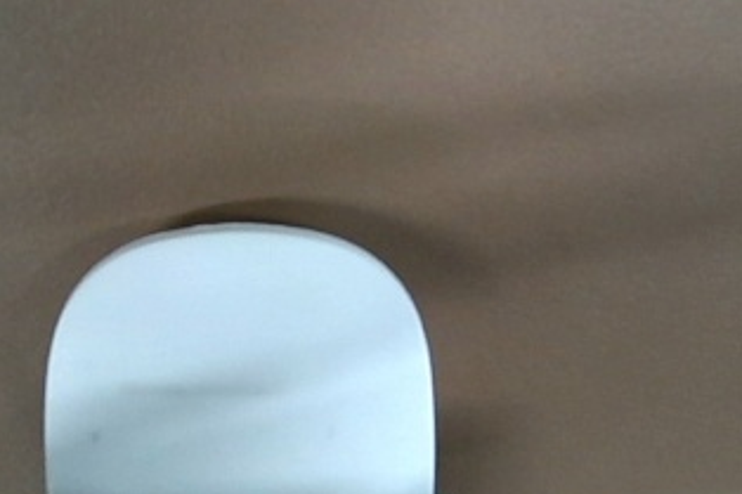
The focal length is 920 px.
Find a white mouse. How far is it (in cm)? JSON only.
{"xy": [239, 436], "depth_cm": 13.6}
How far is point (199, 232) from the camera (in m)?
0.13
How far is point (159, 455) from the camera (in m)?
0.14
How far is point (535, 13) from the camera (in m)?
0.13
